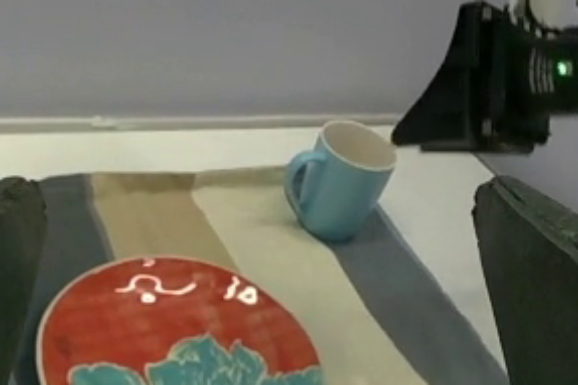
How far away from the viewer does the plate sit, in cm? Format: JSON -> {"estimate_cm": 58.7}
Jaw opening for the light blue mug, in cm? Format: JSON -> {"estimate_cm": 9.1}
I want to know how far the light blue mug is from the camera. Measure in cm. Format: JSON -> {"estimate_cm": 76.0}
